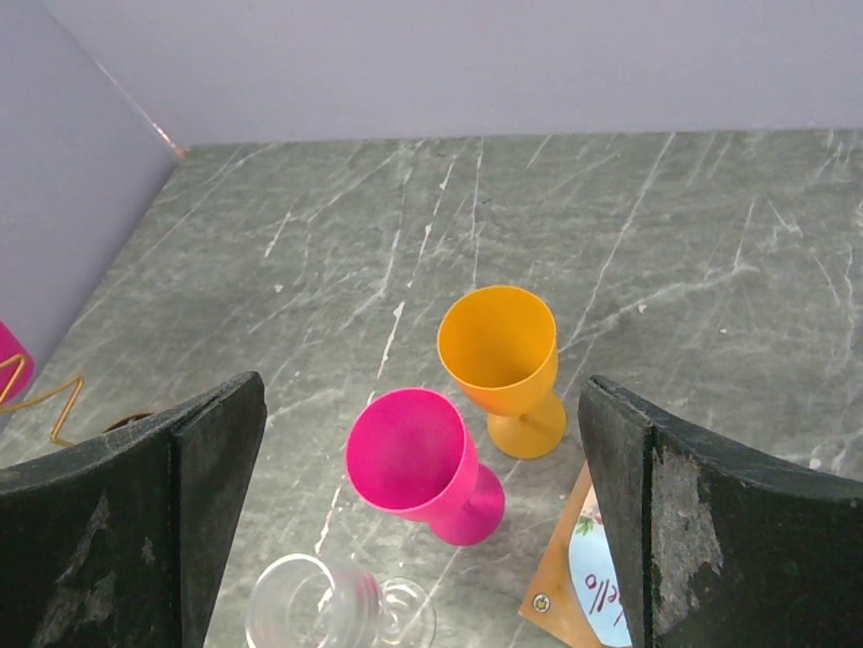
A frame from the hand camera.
In the camera view, which side of the orange goblet, right or left, faces away from the gripper? Answer in JSON. -> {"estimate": "right"}
If the image gets a direction arrow showing which way the gripper must move to reach the orange goblet, does it point right or left? Answer in JSON. -> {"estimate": "right"}
